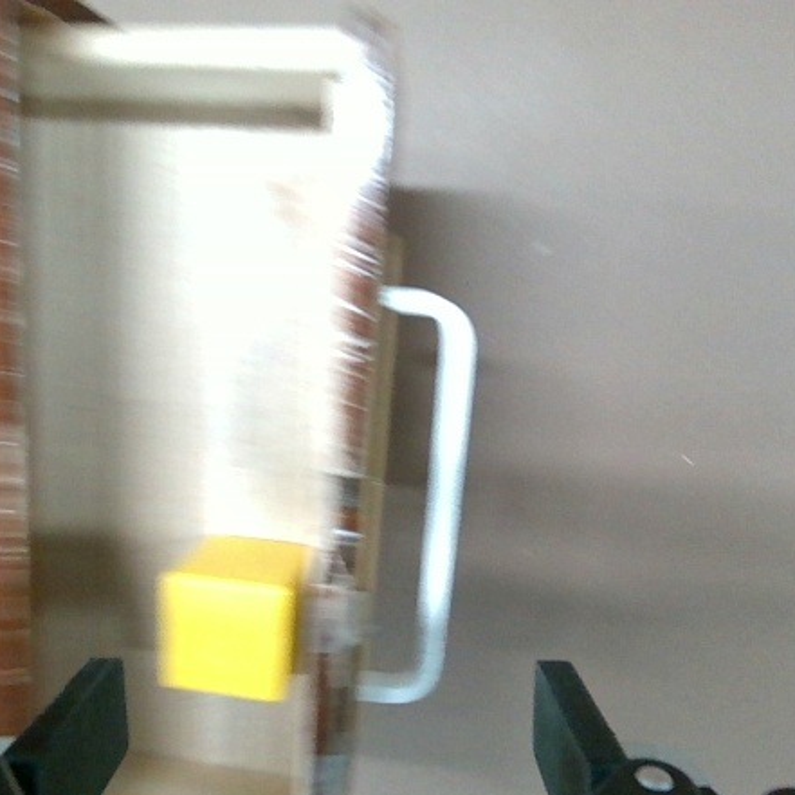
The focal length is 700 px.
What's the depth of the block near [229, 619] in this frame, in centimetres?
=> 27.1 centimetres
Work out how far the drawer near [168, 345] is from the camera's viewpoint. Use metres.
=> 0.297 metres
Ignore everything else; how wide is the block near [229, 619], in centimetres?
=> 5.6 centimetres
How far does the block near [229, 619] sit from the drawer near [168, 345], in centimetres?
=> 11.7 centimetres
